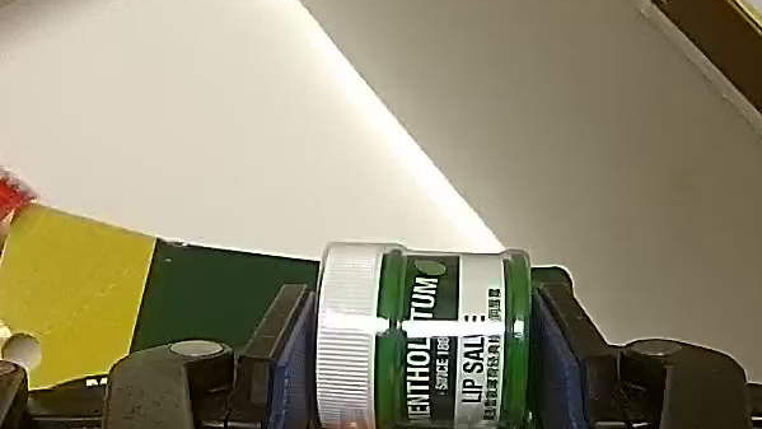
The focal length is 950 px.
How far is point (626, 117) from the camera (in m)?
0.17
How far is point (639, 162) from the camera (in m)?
0.18
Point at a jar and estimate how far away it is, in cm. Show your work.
Position in the image: (416, 332)
Opposite edges: (421, 427), (425, 253)
Size in pixels = sqrt((425 - 421)^2 + (427 - 253)^2) = 174 px
Real size ≈ 2.5 cm
Depth = focal length * real size / size in pixels = 950 * 2.5 / 174 = 13.6 cm
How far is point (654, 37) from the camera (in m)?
0.16
